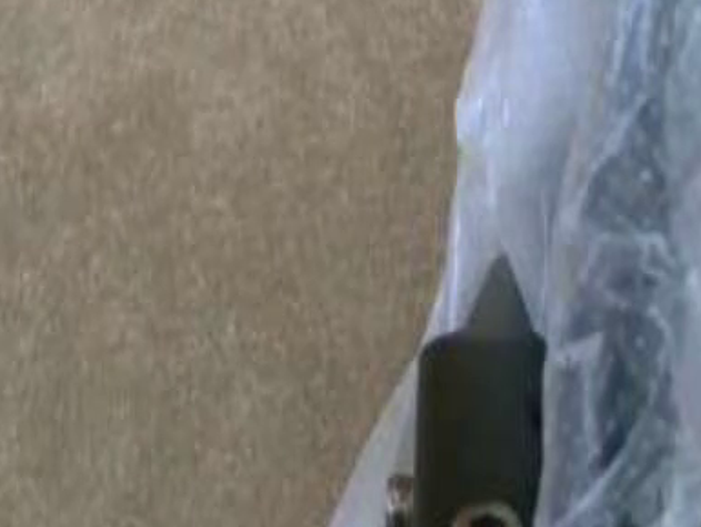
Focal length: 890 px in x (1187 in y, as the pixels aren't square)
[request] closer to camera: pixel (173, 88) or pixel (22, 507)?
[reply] pixel (22, 507)
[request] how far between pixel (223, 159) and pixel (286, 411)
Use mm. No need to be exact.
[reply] 109 mm
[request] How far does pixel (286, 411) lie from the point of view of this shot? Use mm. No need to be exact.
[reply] 450 mm
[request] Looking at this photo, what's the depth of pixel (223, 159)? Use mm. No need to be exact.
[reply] 488 mm
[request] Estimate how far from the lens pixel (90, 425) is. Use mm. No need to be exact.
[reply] 445 mm
